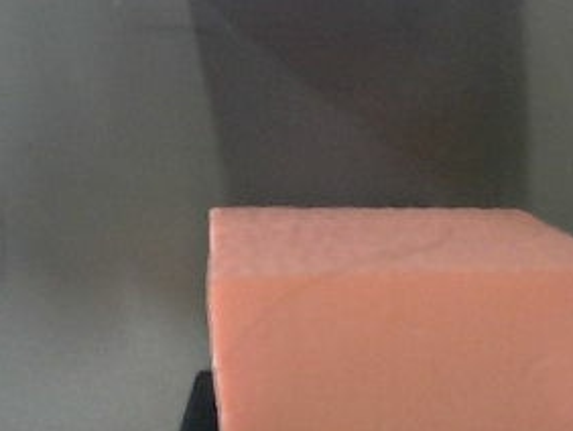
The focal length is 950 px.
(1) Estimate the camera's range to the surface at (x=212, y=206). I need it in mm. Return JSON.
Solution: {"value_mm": 188}
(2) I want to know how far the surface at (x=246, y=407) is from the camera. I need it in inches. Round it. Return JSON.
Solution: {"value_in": 5}
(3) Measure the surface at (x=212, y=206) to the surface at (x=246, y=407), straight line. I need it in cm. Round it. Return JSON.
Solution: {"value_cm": 7}
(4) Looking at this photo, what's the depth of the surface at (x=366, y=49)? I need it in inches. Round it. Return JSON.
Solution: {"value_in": 7}
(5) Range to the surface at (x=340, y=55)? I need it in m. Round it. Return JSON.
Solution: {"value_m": 0.19}
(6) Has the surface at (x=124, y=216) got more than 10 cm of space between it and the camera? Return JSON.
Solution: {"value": true}
